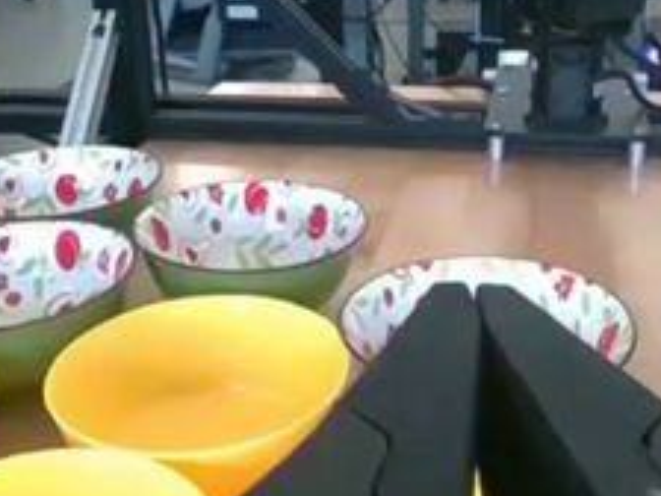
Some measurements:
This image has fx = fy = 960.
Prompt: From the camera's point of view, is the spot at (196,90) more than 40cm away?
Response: Yes.

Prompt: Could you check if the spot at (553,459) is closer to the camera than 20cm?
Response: Yes.

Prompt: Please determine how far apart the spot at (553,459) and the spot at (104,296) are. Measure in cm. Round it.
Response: 37

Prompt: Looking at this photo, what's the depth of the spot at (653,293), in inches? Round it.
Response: 20

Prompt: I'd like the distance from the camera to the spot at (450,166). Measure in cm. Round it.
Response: 72

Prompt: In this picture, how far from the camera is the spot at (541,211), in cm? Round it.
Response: 63

